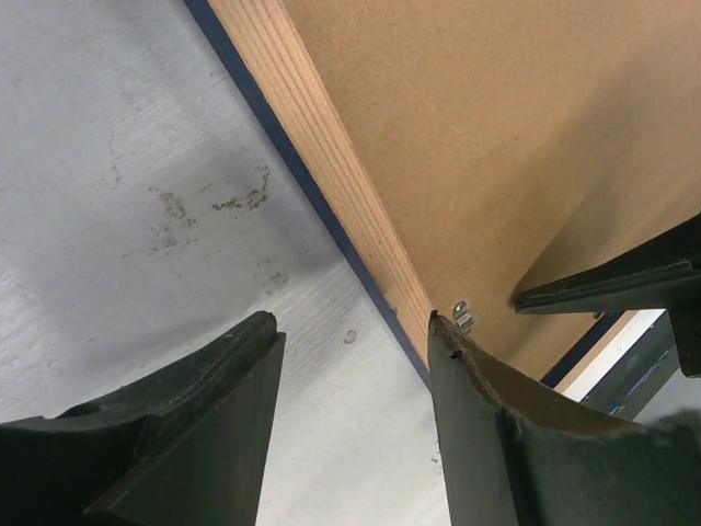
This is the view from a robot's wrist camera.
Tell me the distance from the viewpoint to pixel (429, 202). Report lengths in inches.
6.9 in.
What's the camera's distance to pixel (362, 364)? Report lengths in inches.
8.0 in.
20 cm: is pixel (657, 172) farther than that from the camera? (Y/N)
Y.
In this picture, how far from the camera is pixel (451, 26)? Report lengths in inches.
5.9 in.
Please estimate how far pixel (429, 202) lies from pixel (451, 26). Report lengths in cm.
5.8 cm.
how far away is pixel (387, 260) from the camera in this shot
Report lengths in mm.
164 mm.
